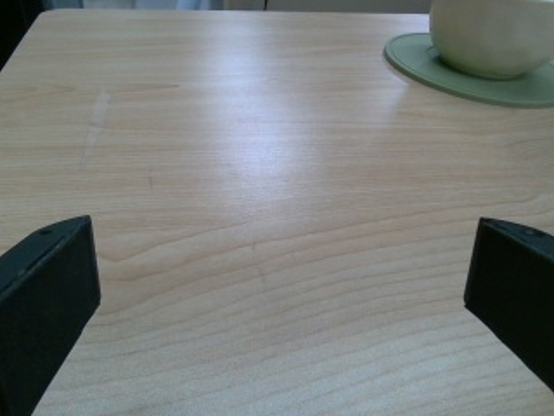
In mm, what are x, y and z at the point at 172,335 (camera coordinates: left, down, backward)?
(37, 45, -129)

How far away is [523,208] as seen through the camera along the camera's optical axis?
207 millimetres

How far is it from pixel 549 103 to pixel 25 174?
36.8 centimetres

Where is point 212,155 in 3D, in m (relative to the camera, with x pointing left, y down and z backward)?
(0.037, -0.030, -0.210)

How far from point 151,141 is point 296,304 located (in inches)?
5.09

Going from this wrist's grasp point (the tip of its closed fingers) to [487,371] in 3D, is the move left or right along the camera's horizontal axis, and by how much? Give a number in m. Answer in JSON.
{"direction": "right", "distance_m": 0.072}

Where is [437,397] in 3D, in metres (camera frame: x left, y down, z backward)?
(-0.052, 0.062, -0.126)

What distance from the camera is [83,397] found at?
111 mm

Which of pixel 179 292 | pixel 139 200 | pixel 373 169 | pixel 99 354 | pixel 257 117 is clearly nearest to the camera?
pixel 99 354

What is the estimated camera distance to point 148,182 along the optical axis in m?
0.19

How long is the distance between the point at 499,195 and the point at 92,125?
9.29 inches

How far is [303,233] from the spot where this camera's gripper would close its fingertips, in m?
0.06

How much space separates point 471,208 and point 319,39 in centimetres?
24.7

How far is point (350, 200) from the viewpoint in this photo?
0.642ft

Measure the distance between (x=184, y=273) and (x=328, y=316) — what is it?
5.9cm

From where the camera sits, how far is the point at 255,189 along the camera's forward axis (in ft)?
0.63

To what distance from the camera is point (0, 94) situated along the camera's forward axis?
234mm

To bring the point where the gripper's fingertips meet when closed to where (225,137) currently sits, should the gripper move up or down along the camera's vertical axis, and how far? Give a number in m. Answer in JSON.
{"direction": "up", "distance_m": 0.050}

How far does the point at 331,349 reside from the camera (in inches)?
5.27

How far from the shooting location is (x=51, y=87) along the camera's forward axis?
0.25 metres

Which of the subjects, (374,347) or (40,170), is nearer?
(374,347)

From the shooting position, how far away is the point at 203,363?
0.12 meters

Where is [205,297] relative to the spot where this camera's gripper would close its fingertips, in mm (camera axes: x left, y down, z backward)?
(28, 27, -29)

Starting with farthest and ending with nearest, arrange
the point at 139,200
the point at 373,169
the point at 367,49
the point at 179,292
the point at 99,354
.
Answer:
the point at 367,49
the point at 373,169
the point at 139,200
the point at 179,292
the point at 99,354

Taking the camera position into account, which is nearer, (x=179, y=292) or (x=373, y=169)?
(x=179, y=292)

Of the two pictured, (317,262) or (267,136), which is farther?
(267,136)
